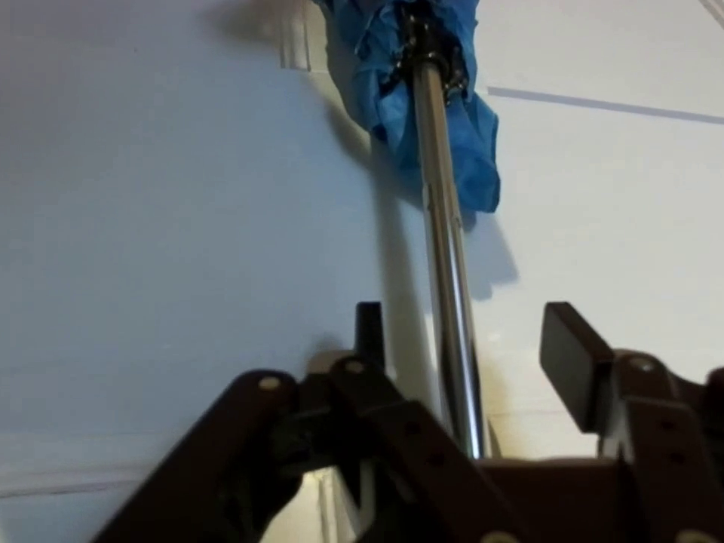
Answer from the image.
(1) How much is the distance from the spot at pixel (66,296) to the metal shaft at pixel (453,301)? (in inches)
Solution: 4.9
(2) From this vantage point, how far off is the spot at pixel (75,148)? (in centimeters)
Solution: 21.5
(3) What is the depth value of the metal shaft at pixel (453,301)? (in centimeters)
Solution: 17.7
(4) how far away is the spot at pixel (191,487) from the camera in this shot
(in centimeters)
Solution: 8.8
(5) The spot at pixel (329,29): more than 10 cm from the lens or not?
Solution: yep
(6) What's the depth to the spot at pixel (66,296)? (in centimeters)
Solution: 17.8
